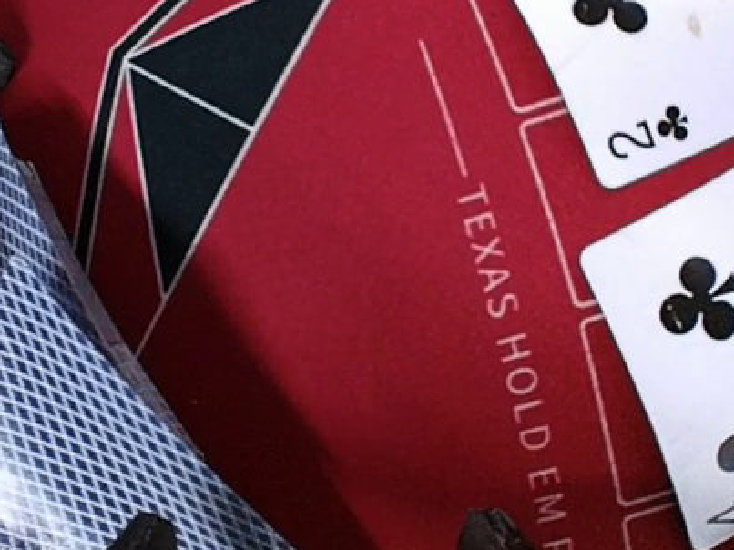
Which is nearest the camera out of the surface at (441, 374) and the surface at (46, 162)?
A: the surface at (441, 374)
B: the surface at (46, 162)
A: the surface at (441, 374)
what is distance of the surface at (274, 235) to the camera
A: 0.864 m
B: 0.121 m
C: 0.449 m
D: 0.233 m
B: 0.121 m
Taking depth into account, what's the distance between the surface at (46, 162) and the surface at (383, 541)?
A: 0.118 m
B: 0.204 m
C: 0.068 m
A: 0.118 m
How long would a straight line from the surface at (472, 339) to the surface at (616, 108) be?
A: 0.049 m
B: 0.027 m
A: 0.049 m
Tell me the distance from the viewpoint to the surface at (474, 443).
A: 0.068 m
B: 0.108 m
B: 0.108 m
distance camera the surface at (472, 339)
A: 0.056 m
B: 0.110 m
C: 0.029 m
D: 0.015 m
B: 0.110 m
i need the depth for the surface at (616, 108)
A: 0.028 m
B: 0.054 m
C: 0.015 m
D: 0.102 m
D: 0.102 m
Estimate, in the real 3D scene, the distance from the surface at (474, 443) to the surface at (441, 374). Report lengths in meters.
0.014 m
